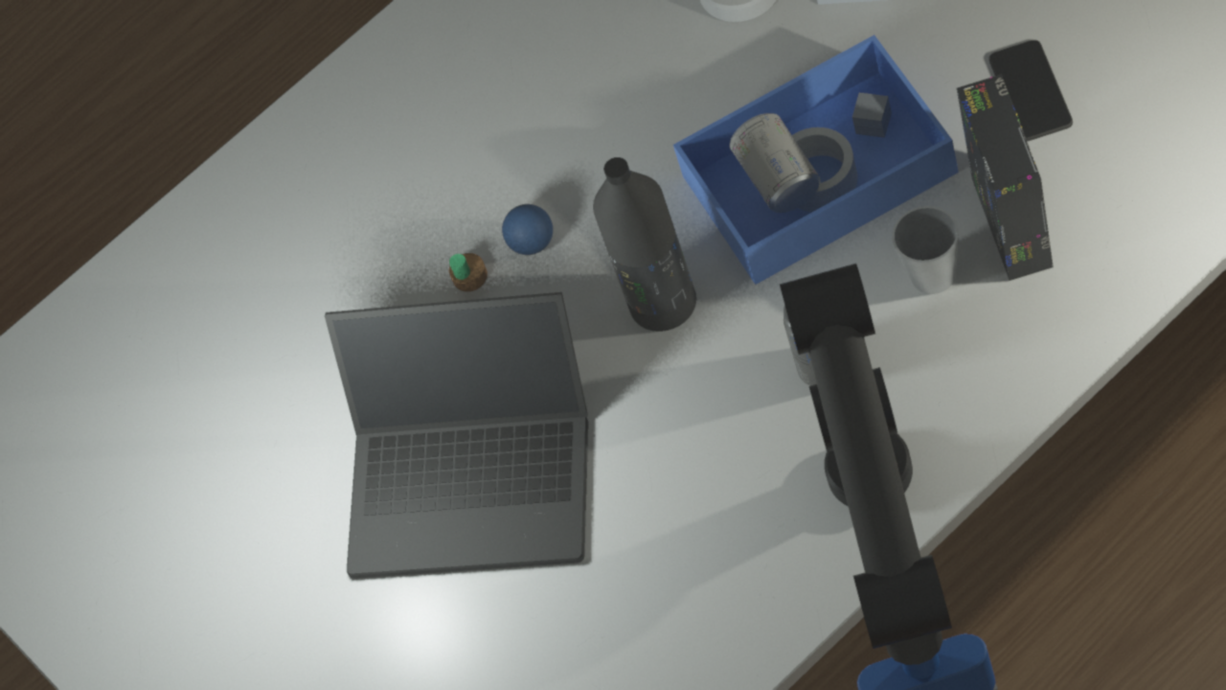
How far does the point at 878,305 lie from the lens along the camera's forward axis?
3.828m

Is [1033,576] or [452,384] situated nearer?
[452,384]

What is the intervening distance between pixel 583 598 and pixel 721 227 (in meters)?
0.528

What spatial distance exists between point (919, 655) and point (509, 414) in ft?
2.555

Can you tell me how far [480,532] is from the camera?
376.0 centimetres

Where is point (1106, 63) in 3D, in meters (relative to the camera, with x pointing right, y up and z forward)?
(0.640, 0.364, 3.945)

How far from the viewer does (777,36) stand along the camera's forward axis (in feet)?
13.354

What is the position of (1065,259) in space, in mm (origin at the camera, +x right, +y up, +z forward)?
(566, 107, 3809)

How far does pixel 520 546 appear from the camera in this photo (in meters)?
3.739

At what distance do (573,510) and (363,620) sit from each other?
0.291 meters

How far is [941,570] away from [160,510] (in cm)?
126.3

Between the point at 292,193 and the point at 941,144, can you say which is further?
the point at 292,193

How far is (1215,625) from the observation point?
4416mm

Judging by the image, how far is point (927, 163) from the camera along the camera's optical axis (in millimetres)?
3855

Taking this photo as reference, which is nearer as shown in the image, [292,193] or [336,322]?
[336,322]

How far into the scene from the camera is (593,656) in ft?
11.996

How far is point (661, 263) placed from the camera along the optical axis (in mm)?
3746
